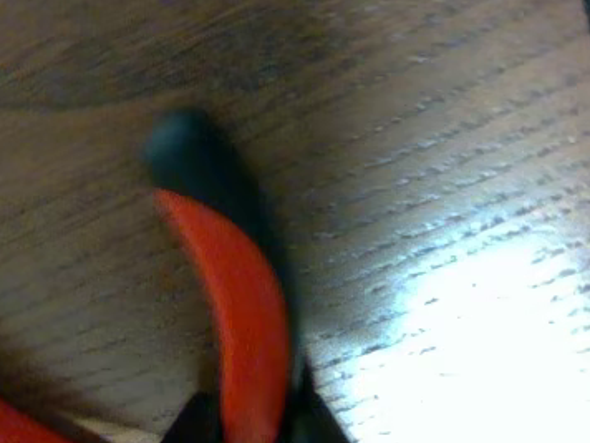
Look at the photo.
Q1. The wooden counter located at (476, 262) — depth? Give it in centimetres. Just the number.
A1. 9

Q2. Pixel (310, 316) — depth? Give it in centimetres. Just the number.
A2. 9

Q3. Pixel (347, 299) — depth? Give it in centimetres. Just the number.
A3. 9

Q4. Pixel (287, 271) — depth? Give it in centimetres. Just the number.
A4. 9

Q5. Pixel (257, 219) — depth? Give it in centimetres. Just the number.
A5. 8

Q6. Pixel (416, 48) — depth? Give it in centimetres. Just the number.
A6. 8

